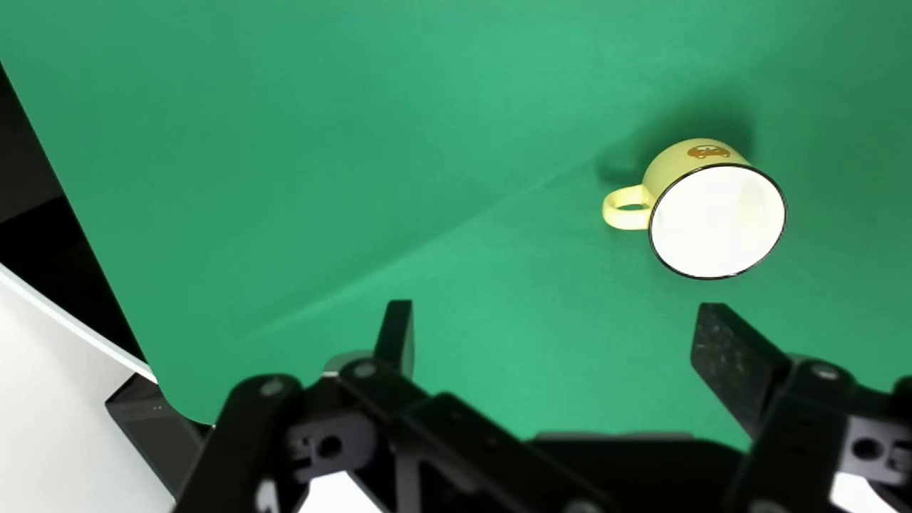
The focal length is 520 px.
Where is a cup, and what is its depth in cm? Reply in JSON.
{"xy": [710, 212], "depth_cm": 38.1}
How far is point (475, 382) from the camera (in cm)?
60.5
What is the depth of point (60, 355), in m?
1.07
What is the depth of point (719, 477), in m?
0.09
